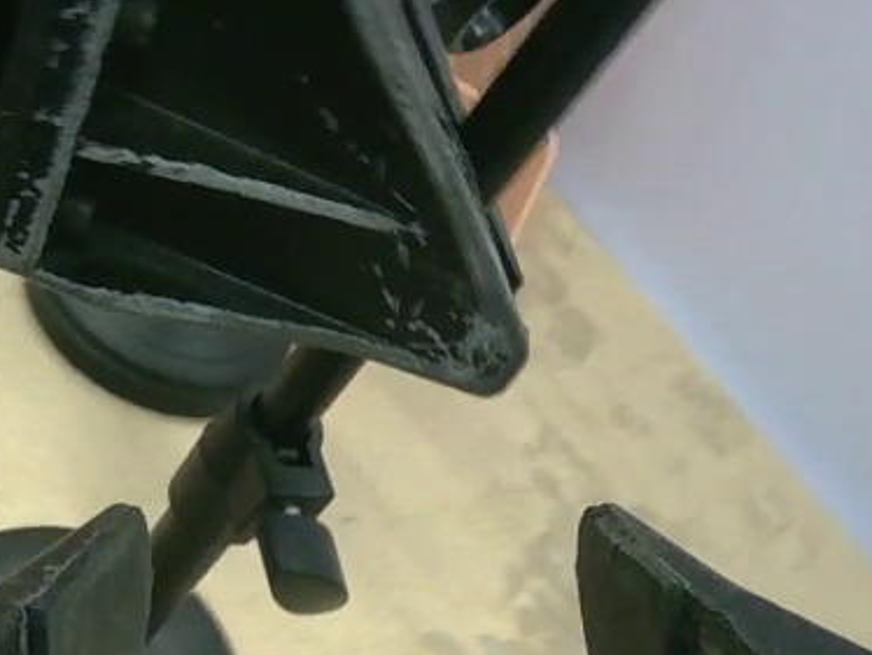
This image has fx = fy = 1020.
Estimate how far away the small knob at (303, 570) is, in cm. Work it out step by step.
Real size ~ 2.0 cm
Endpoints: (288, 509), (314, 613)
Size in pixels = sqrt((314 - 288)**2 + (613 - 509)**2) = 107 px
Distance from the camera = focal length * real size / size in pixels = 1020 * 2.0 / 107 = 19.1 cm
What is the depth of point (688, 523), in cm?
52.4
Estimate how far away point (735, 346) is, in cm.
66.1
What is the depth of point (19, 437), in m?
0.342
